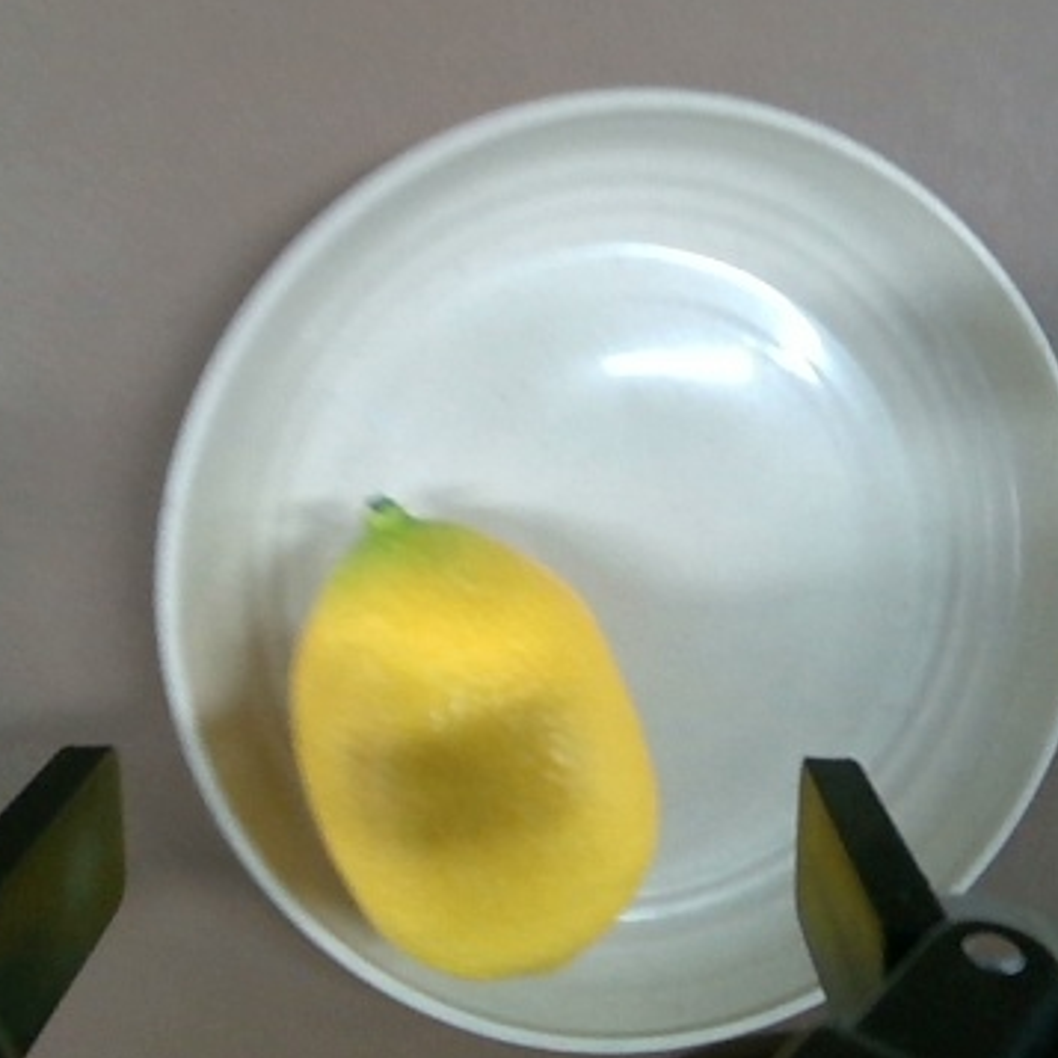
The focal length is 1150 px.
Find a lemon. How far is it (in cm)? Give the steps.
Location: (469, 733)
Edge pixels: (368, 514), (560, 963)
Size in pixels = sqrt((560 - 368)^2 + (963 - 514)^2) = 488 px
True size: about 8.8 cm
Depth = focal length * true size / size in pixels = 1150 * 8.8 / 488 = 20.7 cm
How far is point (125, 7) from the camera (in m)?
0.24
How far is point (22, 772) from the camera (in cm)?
23.7
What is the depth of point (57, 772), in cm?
13.7
